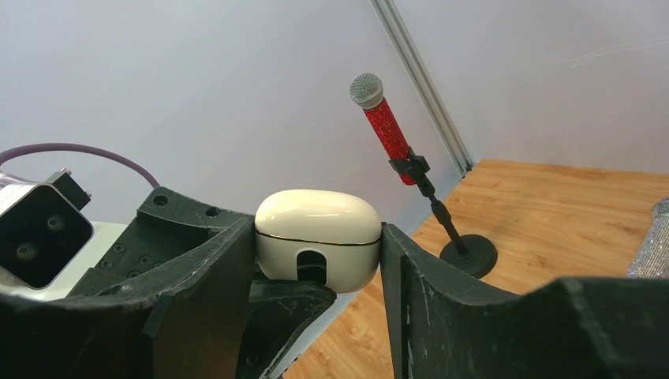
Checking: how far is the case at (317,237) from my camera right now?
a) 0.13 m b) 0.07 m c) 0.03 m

a

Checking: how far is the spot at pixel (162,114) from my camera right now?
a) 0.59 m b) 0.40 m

a

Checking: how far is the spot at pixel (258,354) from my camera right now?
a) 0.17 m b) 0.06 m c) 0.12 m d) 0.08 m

a

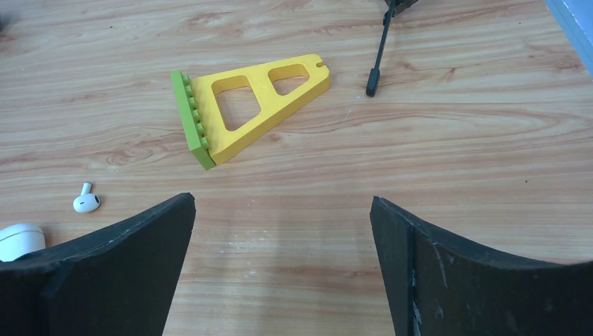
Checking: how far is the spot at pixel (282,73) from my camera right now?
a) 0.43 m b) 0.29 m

b

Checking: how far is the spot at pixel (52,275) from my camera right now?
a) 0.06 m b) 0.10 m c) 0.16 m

a

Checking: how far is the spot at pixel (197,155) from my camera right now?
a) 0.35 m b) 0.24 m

b

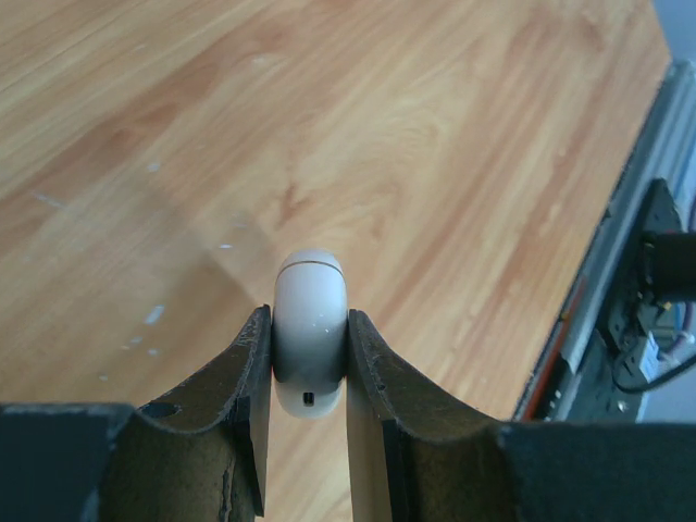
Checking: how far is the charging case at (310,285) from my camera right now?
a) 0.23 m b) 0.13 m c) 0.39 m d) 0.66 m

b

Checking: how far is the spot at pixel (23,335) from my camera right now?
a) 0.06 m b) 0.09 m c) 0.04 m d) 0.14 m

d

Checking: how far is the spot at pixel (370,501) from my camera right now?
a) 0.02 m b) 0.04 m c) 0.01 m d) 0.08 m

d

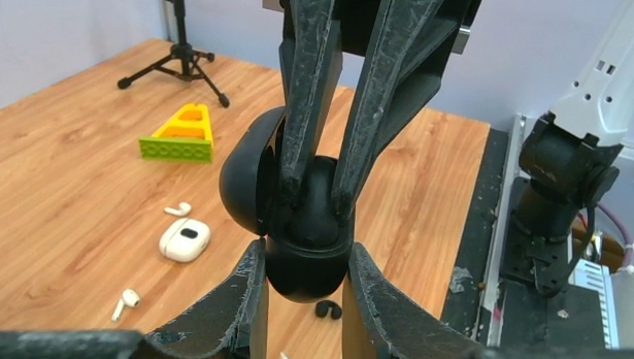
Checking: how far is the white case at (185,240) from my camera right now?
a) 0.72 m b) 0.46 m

b

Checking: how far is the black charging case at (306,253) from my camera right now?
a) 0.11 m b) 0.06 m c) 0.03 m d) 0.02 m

a

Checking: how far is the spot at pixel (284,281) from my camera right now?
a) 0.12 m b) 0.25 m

a

